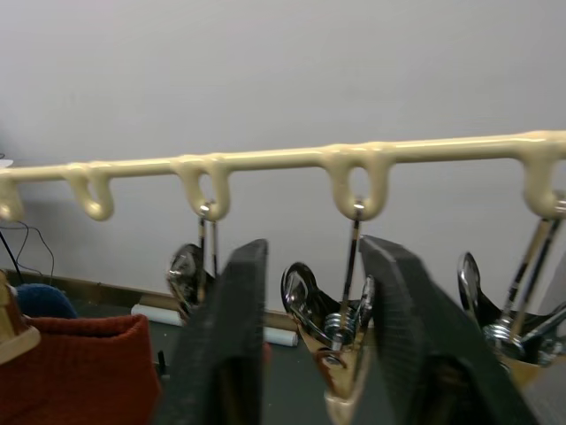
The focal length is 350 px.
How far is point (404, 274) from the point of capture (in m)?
0.077

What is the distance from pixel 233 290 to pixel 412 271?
0.041m

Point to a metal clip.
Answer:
(340, 311)

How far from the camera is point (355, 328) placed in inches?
3.77

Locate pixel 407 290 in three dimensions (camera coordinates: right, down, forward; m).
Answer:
(0.026, 0.017, 0.073)

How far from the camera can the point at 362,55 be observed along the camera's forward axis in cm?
70.2

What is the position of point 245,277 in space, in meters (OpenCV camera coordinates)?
(-0.008, 0.015, 0.077)

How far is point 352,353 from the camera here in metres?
0.100

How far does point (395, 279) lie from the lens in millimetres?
77

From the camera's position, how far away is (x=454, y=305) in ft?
0.227

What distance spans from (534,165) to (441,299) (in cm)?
6.0

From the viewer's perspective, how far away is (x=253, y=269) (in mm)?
80

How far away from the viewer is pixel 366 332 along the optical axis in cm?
9.3
